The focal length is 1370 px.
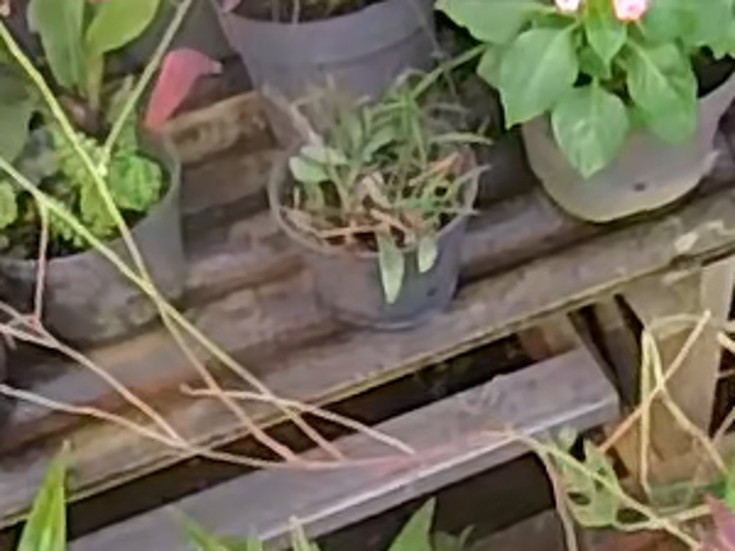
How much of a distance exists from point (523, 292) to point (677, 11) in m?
0.28

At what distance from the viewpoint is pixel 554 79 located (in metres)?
0.88

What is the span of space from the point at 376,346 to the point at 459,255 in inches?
3.84

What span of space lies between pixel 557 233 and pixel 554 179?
0.04 meters

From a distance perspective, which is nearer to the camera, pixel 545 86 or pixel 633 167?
pixel 545 86

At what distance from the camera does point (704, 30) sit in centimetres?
93.6

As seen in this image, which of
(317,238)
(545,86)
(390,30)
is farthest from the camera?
(390,30)

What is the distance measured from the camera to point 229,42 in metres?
1.17

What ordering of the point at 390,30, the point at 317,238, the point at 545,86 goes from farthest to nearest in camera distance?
the point at 390,30 > the point at 317,238 > the point at 545,86

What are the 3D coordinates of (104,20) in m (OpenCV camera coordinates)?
(-0.186, -0.181, 0.979)

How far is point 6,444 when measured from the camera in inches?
40.36

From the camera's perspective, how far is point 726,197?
1101mm

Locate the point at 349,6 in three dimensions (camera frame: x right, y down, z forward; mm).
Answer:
(-15, -224, 1140)

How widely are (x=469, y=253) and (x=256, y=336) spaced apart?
18.3 cm

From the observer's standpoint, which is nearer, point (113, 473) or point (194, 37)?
point (113, 473)

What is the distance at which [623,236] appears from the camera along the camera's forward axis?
3.591 ft

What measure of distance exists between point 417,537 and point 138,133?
0.36 meters

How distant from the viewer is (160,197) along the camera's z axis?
1.03 meters

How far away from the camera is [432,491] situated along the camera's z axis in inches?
40.01

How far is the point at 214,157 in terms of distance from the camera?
4.041 feet

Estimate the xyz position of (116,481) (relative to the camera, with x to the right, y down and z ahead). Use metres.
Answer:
(-0.187, 0.153, 1.035)

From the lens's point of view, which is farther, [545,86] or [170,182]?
[170,182]

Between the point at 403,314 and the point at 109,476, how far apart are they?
0.818 ft
